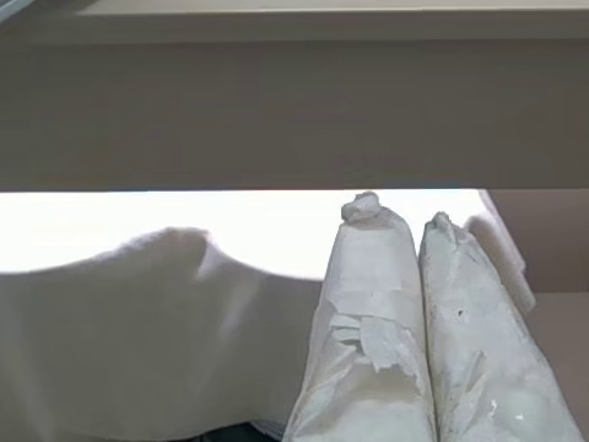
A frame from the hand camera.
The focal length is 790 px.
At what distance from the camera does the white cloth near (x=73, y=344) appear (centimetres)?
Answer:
65.3 cm
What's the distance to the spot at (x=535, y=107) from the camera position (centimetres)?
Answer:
39.9 cm
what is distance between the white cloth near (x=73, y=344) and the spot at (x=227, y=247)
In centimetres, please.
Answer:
15.5 cm
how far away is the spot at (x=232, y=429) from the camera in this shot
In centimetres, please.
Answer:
72.3 cm
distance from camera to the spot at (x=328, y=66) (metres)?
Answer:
0.390 m
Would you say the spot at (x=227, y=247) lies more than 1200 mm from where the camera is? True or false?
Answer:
false
